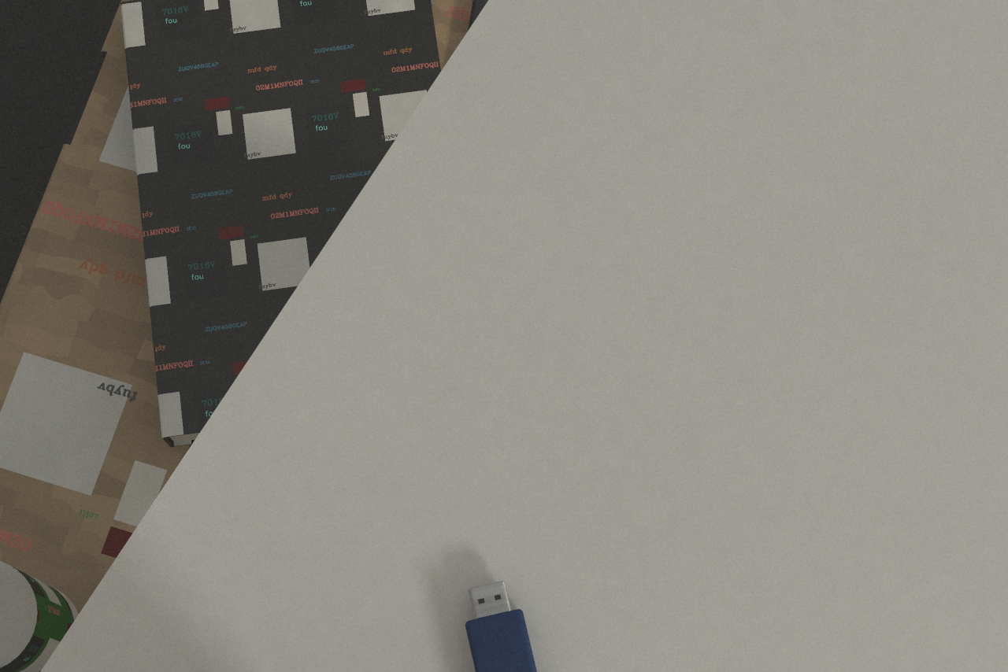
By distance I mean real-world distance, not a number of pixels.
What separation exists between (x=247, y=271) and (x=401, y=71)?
5.29 inches

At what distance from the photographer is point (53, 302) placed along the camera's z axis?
2.983 feet

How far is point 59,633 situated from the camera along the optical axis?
821 mm

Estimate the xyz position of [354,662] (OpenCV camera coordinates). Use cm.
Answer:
(-3.3, 7.1, 38.0)

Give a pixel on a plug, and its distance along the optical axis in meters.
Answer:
(498, 632), 0.375 meters

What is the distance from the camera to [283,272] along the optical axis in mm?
888

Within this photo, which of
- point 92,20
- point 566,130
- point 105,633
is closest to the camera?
point 105,633

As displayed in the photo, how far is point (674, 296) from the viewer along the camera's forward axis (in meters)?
0.403

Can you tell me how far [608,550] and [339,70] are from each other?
22.59 inches

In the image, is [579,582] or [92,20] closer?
[579,582]

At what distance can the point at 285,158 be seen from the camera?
905 millimetres

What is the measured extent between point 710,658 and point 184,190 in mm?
579

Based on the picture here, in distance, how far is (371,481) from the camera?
1.283ft

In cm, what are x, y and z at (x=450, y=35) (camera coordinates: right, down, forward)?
(-2.9, -16.4, 95.0)

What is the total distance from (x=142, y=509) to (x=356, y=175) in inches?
7.96

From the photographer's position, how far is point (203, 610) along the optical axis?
383mm

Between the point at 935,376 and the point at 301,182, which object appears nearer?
the point at 935,376

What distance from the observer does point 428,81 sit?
0.916m
